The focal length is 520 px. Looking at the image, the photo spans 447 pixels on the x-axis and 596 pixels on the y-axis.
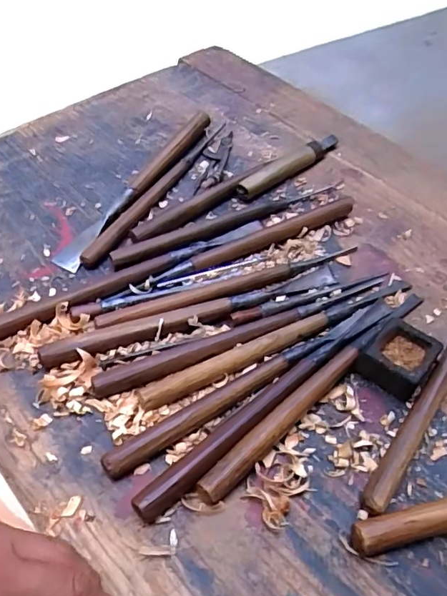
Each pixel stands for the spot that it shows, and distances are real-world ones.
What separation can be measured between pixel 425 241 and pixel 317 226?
0.343 feet

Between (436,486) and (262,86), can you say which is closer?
(436,486)

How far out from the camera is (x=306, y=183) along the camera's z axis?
548mm

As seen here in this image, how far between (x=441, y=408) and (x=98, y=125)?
1.555 ft

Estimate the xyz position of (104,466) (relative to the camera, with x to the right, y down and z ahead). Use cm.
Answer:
(-7.6, 10.8, 33.2)

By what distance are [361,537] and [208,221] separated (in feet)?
1.007

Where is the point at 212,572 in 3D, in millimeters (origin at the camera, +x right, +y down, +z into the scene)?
(-7, 163, 307)

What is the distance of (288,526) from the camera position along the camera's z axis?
12.82 inches

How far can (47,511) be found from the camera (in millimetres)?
325

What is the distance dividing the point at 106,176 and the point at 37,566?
0.395m

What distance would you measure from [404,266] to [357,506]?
9.12 inches

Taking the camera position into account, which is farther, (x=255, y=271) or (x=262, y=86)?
(x=262, y=86)

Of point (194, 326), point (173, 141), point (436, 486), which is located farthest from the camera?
point (173, 141)

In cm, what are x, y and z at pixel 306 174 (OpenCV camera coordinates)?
(8.8, -13.1, 55.7)

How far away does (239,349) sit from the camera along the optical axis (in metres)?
0.398

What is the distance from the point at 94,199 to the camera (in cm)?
52.3

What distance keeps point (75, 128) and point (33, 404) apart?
1.185ft

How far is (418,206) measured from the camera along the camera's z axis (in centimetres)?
53.5

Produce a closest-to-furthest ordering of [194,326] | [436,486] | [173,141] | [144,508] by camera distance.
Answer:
[144,508], [436,486], [194,326], [173,141]

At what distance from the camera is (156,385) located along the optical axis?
1.232 feet

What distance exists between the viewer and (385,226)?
20.03 inches

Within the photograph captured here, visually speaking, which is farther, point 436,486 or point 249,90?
point 249,90

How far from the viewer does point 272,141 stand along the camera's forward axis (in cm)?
60.0
